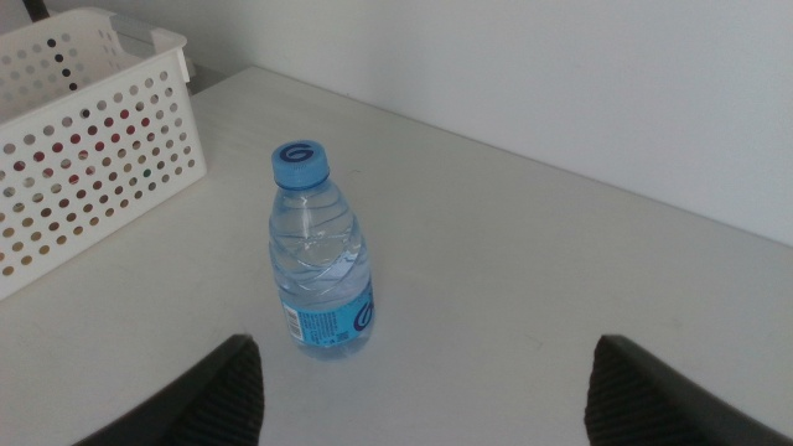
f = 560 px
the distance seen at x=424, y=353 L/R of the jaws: right
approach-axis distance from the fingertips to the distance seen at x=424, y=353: 9.7 inches
